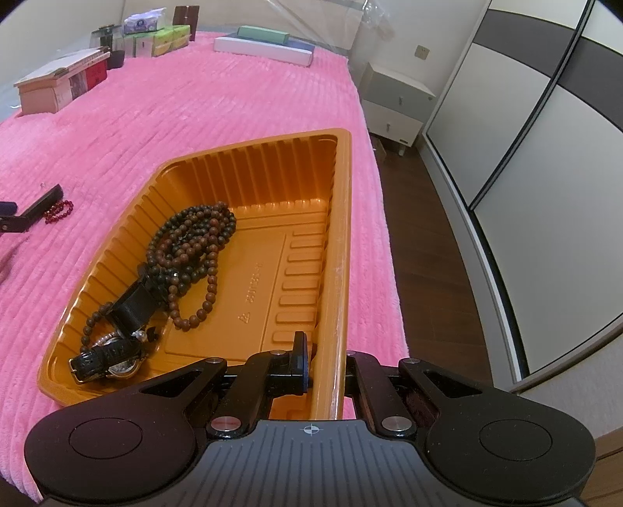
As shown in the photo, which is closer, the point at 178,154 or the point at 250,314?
the point at 250,314

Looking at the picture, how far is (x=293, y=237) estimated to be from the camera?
0.840 ft

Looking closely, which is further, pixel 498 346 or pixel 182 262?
pixel 498 346

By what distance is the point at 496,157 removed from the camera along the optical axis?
1111mm

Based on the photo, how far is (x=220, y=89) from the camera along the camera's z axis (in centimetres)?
54.2

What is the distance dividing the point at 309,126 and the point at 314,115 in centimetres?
6.3

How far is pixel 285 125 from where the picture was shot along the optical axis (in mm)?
483

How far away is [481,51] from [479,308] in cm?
149.5

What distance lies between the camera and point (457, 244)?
1.307m

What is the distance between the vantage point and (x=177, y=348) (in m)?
0.199

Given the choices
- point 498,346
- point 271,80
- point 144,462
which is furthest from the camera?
point 498,346

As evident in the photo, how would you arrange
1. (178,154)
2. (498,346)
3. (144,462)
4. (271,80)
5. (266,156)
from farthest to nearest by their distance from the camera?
(498,346), (271,80), (178,154), (266,156), (144,462)

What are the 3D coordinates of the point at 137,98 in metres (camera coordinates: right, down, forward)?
(-0.374, -0.361, 0.452)

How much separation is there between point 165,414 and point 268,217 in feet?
0.794

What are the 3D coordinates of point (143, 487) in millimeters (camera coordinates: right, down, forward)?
(-29, 38, 33)

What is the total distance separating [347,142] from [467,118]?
5.243ft

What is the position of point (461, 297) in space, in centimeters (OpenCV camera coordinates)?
(61.6, 11.8, 109.8)

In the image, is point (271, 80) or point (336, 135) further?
point (271, 80)

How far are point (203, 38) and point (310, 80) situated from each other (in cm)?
69.7

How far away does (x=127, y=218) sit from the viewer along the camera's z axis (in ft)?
0.737

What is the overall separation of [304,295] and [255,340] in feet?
0.161

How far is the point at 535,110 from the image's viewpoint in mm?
826

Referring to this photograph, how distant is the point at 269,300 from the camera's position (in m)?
0.215
